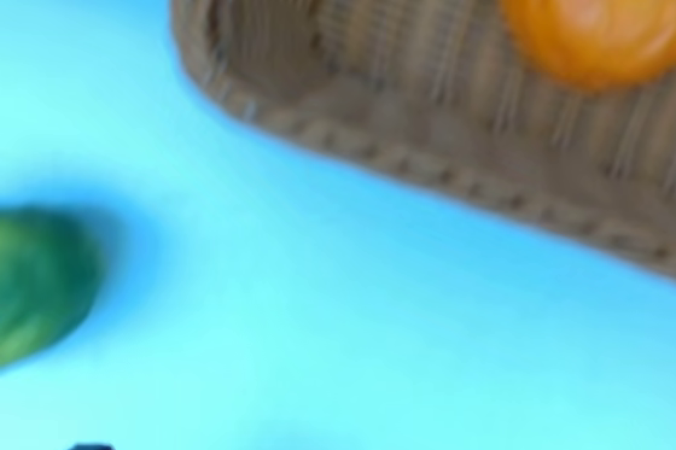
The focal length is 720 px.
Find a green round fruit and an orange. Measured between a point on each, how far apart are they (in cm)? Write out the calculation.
Green round fruit: at (52, 272), depth ≈ 25.0 cm
Orange: at (596, 42), depth ≈ 22.9 cm
Difference across the image ≈ 19.3 cm
Depth difference = 25.0 - 22.9 = 2.1 cm
Distance = √(difference across the image² + depth difference²) = √(19.3² + 2.1²) = 19.4 cm
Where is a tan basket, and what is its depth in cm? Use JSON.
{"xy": [408, 86], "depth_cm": 27.2}
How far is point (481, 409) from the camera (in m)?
0.305
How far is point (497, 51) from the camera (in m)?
0.271
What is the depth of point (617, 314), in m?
0.303
